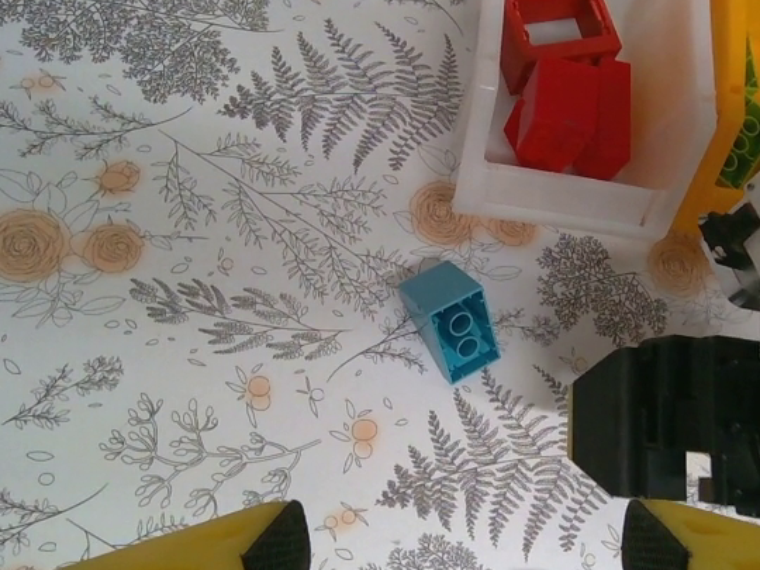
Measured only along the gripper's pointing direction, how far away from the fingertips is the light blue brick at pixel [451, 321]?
17.7 cm
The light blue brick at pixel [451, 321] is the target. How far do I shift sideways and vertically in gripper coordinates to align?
Left: 0.5 cm / down: 4.5 cm
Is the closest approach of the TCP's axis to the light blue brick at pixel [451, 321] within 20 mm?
No
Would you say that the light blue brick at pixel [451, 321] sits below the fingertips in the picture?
No
